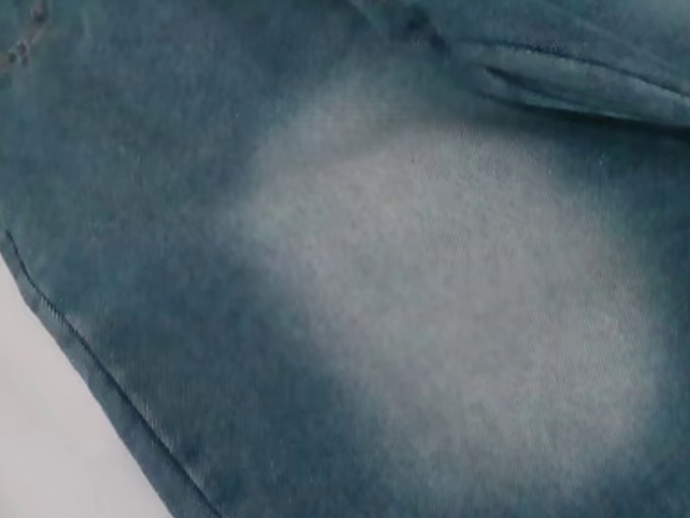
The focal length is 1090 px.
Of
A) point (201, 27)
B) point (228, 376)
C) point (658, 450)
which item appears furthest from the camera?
point (201, 27)

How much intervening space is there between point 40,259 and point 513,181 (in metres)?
0.185

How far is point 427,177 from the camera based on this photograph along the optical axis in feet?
1.164

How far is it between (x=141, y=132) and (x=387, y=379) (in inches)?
6.21

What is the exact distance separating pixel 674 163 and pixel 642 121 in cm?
1.8

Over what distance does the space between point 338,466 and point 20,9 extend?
0.289 m

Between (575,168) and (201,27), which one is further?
(201,27)

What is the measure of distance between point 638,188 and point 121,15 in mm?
245

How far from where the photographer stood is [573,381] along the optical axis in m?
0.303

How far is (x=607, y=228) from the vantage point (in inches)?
12.52

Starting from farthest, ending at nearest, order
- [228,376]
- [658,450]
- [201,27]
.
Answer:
[201,27] > [228,376] > [658,450]

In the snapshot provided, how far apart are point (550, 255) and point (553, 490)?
69 millimetres

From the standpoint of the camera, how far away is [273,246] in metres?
0.369

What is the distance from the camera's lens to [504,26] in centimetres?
35.4

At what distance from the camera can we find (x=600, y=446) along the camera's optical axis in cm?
29.1

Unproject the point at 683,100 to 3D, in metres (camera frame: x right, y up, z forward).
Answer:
(0.098, 0.046, 0.322)

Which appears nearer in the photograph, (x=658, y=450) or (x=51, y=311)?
(x=658, y=450)

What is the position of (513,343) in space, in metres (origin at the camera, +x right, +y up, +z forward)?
(0.048, -0.024, 0.315)

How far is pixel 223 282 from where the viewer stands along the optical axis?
371 millimetres

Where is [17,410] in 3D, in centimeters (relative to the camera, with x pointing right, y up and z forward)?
(-11.8, -5.4, 39.1)

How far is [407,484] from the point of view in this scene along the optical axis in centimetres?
31.0

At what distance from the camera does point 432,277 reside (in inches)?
13.28

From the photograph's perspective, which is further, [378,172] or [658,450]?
[378,172]
